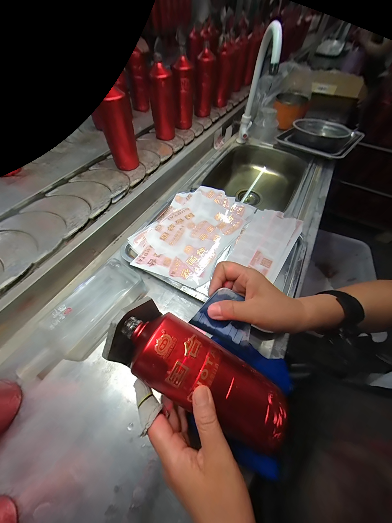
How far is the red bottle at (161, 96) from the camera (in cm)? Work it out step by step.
Opposite edges: (159, 60), (164, 141)
Physical size ≈ 27.7 cm
Size in pixels = √((164 − 159)² + (141 − 60)²) = 81 px
Focal length ≈ 180 px
Distance from the camera = focal length × physical size ÷ size in pixels = 180 × 27.7 ÷ 81 = 61.6 cm
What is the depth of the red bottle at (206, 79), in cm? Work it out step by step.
Opposite edges: (207, 41), (202, 117)
Physical size ≈ 31.4 cm
Size in pixels = √((207 − 202)² + (117 − 41)²) = 76 px
Distance from the camera = focal length × physical size ÷ size in pixels = 180 × 31.4 ÷ 76 = 74.4 cm
